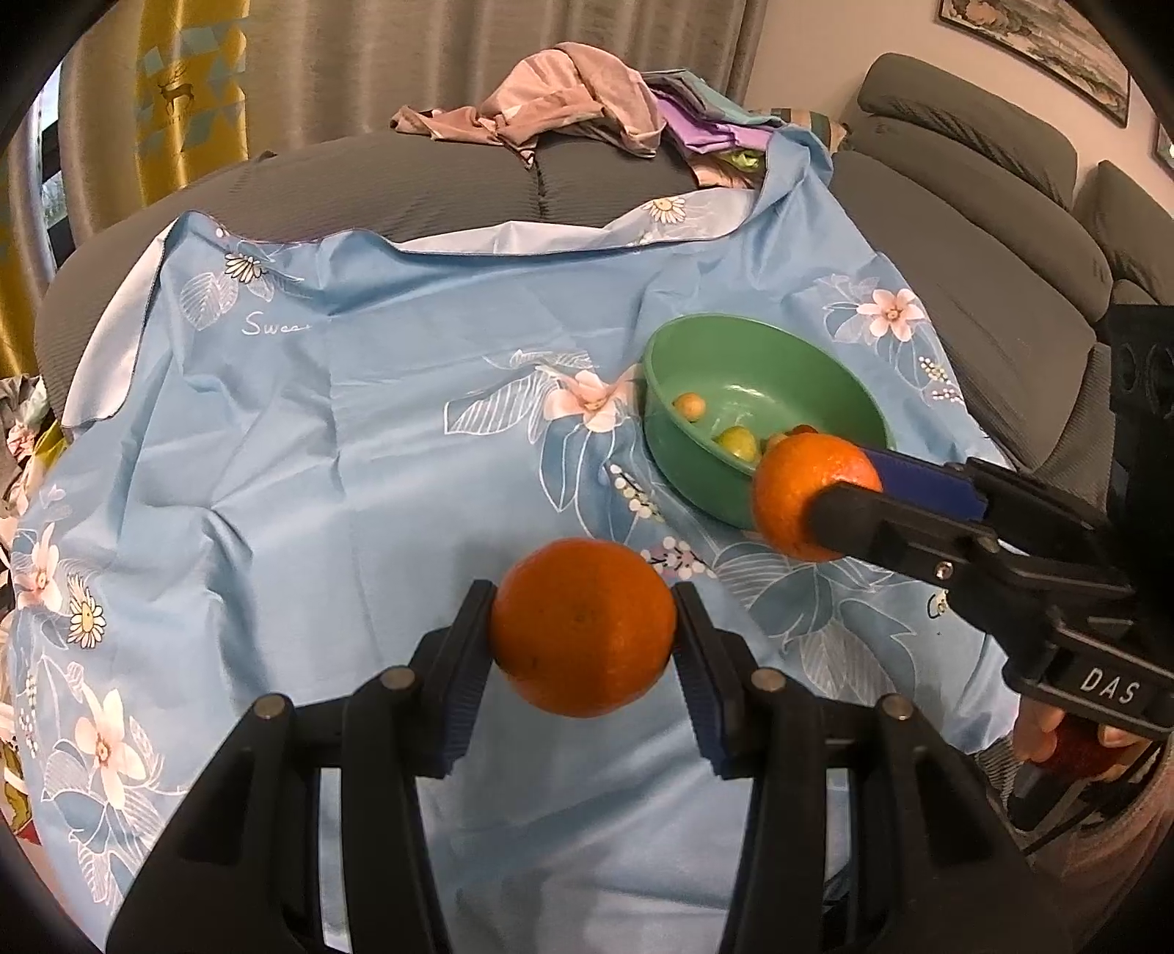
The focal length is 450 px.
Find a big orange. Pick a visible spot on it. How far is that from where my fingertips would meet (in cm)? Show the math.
Where the fingertips would meet: at (587, 597), depth ≈ 13.1 cm
Big orange: at (580, 617), depth ≈ 9.1 cm
Ahead = object depth - fingertip depth = 9.1 - 13.1 = -4.0 cm
Right of the fingertips ≈ -0.1 cm
Down from the fingertips ≈ -0.6 cm
Straight-line distance = sqrt(ahead^2 + right^2 + down^2) = sqrt((-4.0)^2 + (-0.1)^2 + (-0.6)^2) = 4.0 cm
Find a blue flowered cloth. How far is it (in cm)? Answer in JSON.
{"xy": [332, 432], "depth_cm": 30.2}
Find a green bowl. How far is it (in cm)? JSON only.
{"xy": [760, 379], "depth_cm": 40.3}
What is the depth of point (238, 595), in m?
0.221
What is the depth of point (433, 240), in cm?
47.0
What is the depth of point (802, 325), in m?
0.581
